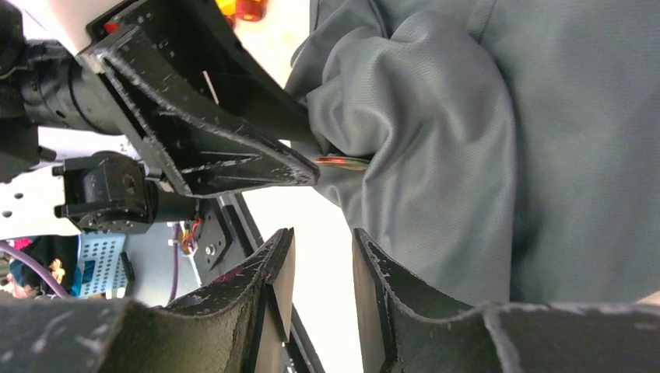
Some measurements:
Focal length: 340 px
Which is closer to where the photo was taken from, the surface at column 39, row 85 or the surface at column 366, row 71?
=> the surface at column 366, row 71
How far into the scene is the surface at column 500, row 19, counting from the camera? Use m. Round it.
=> 0.16 metres
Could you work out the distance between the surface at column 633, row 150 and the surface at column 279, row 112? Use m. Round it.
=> 0.17 metres
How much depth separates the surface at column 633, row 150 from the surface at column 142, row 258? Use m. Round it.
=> 0.52 metres
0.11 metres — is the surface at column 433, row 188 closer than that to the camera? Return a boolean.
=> false
